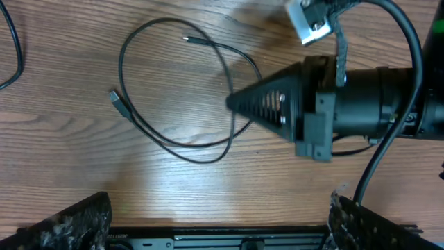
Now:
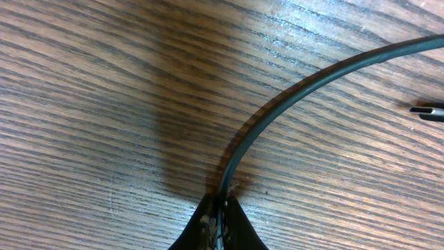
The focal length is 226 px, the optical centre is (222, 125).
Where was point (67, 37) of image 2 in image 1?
[85, 36]
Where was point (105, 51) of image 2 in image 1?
[96, 39]
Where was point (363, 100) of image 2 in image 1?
[174, 43]
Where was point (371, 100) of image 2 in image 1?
[177, 42]
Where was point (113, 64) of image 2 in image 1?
[99, 42]
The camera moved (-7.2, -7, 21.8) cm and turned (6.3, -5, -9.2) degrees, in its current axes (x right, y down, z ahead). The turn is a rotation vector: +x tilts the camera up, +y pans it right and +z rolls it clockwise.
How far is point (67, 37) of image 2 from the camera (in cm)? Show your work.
In image 1: (85, 36)
Lens distortion: small
With the camera's turn undone = (85, 36) rotated by (-6.3, 5, 9.2) degrees = (128, 49)
Shift in x = 128 - 67 = 61 px
Pixels from centre = 128 - 222 = -94 px
Depth = (focal length * move right - pixels from centre * move ahead) / shift = (226 * (-7.2) - (-94) * 21.8) / 61 = (-1627.2 - (-2049.2)) / 61 = 422 / 61 = 6.9 cm
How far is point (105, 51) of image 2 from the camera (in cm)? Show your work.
In image 1: (96, 39)
Lens distortion: small
With the camera's turn undone = (96, 39) rotated by (-6.3, 5, 9.2) degrees = (137, 53)
Shift in x = 137 - 105 = 32 px
Pixels from centre = 137 - 222 = -85 px
Depth = (focal length * move right - pixels from centre * move ahead) / shift = (226 * (-7.2) - (-85) * 21.8) / 32 = (-1627.2 - (-1853)) / 32 = 225.8 / 32 = 7.1 cm
